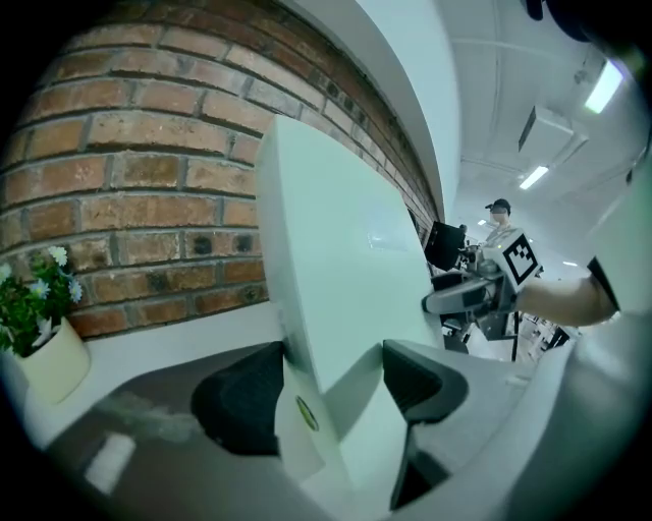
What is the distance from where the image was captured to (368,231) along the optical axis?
4.25 inches

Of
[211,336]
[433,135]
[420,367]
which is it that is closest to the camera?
[420,367]

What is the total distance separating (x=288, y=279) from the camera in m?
0.071

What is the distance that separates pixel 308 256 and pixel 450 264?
5.968 ft

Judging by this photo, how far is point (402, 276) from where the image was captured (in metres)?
0.122

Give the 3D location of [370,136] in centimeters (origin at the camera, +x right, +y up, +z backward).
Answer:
(13.5, 42.7, -42.0)

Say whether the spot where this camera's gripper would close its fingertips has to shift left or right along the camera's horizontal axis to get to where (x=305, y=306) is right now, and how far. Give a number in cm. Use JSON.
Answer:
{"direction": "left", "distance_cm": 1.9}

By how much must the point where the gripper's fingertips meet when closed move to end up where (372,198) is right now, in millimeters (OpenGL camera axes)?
(28, 108, -12)

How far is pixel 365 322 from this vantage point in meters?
0.088

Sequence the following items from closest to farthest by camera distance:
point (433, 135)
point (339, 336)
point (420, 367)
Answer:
point (420, 367) → point (339, 336) → point (433, 135)

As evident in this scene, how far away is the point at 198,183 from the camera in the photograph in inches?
7.16

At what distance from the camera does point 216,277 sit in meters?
0.258

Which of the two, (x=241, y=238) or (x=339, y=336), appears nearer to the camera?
(x=339, y=336)

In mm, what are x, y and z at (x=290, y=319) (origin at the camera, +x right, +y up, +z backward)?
(-19, -27, -72)

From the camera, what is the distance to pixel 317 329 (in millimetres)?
67

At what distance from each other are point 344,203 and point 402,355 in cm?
9.7

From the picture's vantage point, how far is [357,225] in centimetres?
10.2

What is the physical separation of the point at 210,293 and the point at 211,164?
23.5cm

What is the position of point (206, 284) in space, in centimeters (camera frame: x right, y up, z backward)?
(-23.5, -3.9, -24.5)

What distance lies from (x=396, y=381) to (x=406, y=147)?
93.2 centimetres

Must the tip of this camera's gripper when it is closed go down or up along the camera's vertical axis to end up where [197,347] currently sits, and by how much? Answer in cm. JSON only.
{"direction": "down", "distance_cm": 8.9}

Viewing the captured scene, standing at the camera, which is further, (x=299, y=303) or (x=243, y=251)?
(x=243, y=251)

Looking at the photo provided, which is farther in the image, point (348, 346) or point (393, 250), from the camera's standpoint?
point (393, 250)

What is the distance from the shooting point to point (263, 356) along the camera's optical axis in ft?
0.207

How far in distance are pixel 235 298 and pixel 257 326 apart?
7.8 centimetres

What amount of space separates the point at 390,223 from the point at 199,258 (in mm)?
301

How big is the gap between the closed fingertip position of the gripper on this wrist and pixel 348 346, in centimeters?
3.5
